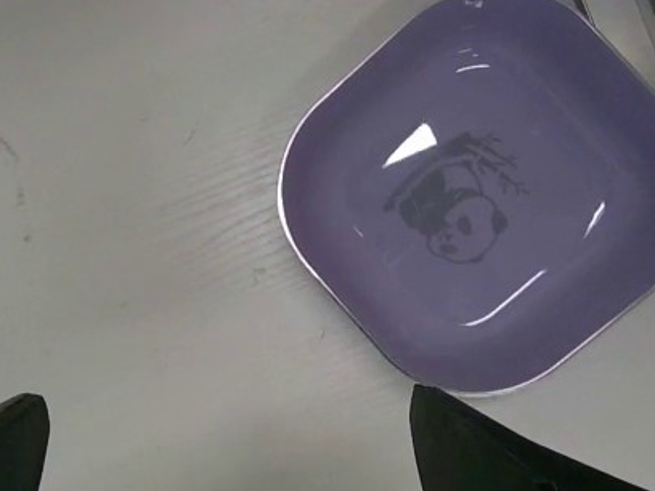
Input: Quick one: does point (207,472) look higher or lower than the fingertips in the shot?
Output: Lower
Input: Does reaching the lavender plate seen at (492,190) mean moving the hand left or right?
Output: Right
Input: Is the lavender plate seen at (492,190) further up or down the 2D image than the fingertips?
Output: Up
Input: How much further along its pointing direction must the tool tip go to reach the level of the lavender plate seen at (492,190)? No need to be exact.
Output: 14 centimetres
